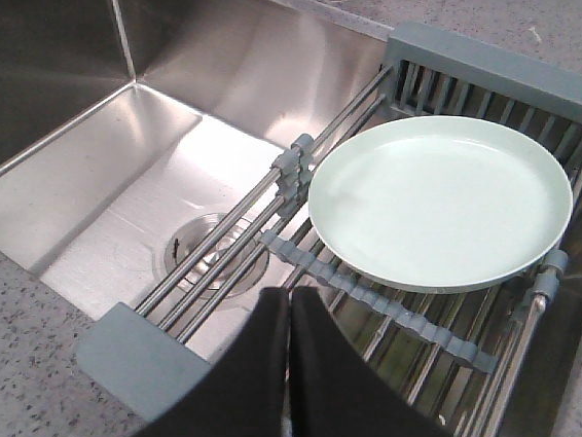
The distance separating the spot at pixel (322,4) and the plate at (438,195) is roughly 22.4 cm.
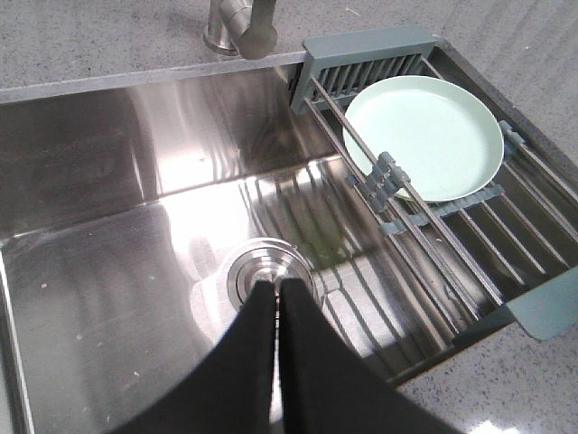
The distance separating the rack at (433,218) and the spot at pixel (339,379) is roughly 37.2 cm.
